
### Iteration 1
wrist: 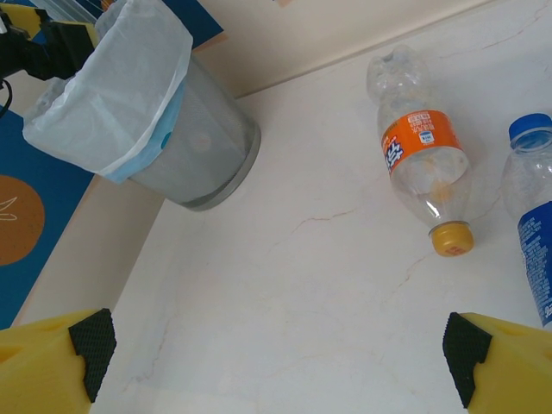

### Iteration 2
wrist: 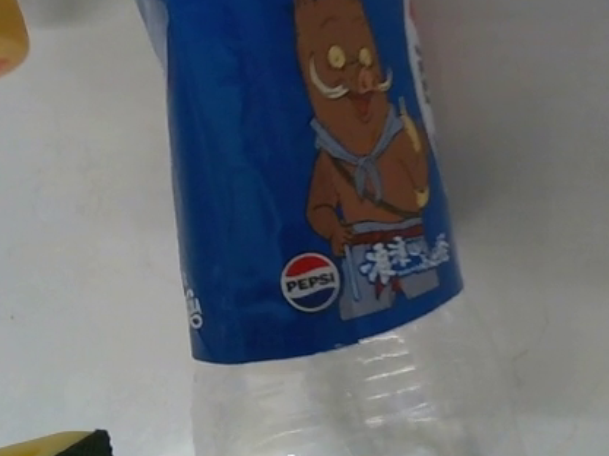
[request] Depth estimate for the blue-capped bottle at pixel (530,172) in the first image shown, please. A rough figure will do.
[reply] The camera is separated from the blue-capped bottle at pixel (530,172) in the first image shown by 0.25 m.
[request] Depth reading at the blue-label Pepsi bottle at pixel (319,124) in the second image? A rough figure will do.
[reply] The estimated depth of the blue-label Pepsi bottle at pixel (319,124) in the second image from the camera is 0.08 m.
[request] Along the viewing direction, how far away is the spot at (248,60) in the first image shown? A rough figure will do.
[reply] The depth of the spot at (248,60) in the first image shown is 0.66 m.
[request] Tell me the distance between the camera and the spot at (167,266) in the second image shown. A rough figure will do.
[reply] In camera coordinates, the spot at (167,266) in the second image shown has a depth of 0.16 m.
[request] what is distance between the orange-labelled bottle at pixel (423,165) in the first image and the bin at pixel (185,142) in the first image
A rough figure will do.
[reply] As the crow flies, the orange-labelled bottle at pixel (423,165) in the first image to the bin at pixel (185,142) in the first image is 0.33 m.
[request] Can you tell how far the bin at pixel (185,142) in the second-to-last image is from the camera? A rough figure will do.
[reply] The bin at pixel (185,142) in the second-to-last image has a depth from the camera of 0.49 m.
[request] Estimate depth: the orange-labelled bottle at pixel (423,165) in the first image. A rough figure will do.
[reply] The camera sees the orange-labelled bottle at pixel (423,165) in the first image at a depth of 0.30 m.
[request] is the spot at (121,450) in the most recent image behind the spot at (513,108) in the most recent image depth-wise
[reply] Yes
